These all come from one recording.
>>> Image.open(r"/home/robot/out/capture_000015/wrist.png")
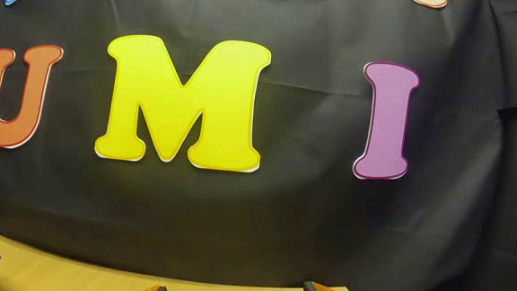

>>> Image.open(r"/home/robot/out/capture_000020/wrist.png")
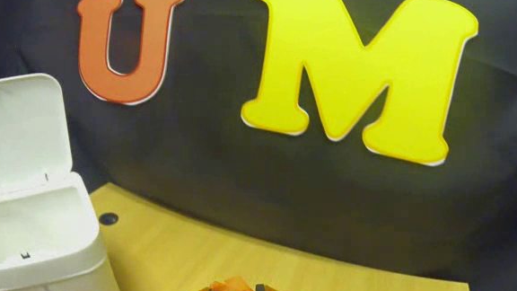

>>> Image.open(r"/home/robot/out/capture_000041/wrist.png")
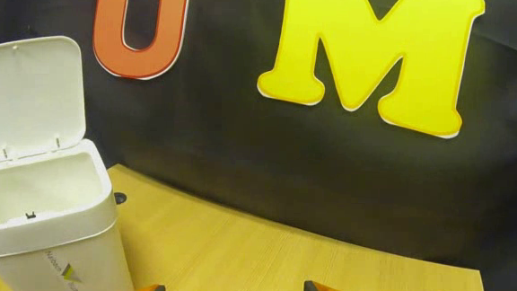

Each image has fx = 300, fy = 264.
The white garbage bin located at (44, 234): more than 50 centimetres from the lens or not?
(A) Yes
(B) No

(B)

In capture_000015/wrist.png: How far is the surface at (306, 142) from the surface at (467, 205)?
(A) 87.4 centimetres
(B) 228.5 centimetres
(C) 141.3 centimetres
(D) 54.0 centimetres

(D)

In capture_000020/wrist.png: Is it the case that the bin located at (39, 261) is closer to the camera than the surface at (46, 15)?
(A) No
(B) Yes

(B)

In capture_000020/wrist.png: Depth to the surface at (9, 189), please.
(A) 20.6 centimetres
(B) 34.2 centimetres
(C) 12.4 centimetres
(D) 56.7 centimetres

(B)

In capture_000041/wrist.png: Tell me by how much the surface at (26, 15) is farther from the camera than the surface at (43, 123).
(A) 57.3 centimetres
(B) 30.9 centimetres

(B)

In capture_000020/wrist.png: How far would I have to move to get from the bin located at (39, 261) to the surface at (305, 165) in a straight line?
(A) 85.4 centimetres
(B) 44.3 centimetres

(B)

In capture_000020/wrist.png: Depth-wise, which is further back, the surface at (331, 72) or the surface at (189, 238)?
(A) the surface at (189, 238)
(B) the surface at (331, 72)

(A)

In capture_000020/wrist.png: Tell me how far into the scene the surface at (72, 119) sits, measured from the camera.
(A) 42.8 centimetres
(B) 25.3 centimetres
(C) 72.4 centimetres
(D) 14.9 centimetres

(C)

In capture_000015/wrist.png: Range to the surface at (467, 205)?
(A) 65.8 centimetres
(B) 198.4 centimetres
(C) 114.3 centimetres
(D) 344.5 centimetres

(A)

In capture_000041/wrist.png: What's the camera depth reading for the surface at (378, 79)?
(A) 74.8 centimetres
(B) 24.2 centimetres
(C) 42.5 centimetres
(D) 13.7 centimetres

(C)

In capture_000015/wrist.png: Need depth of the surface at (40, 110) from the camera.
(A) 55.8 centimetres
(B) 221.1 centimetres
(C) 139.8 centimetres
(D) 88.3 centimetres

(A)

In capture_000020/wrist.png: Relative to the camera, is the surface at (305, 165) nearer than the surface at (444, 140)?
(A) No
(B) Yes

(A)

